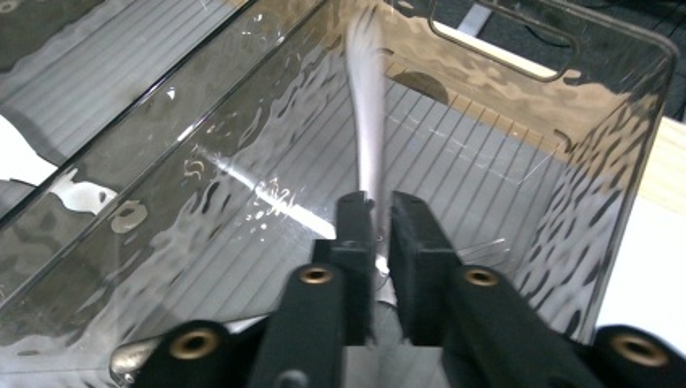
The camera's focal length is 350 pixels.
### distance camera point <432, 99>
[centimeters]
I'd say 23.8 cm.

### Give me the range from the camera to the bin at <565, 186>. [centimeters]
Looks like 19.5 cm.

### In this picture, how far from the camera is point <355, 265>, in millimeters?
The depth is 75 mm.

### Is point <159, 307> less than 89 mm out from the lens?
no

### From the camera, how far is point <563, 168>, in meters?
That's 0.217 m.

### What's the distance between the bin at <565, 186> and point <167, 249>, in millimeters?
About 212 mm, straight-line.

